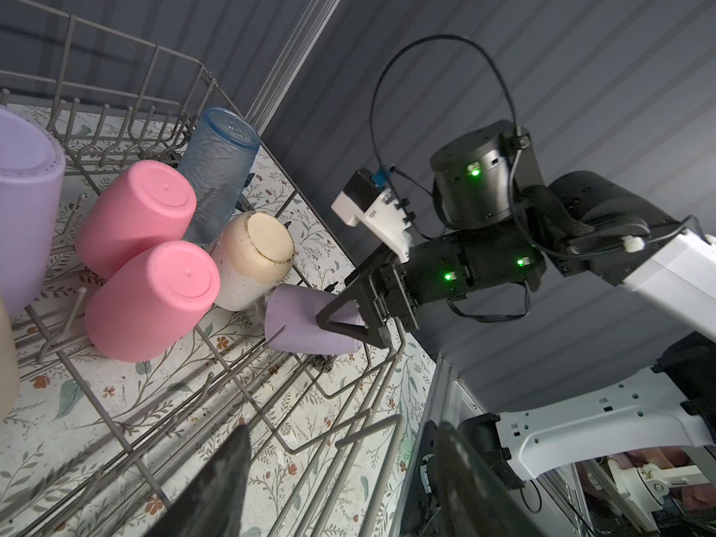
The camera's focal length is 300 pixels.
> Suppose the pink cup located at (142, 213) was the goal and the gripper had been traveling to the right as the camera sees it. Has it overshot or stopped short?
Overshot.
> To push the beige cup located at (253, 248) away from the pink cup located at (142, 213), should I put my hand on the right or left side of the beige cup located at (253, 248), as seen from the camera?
Left.
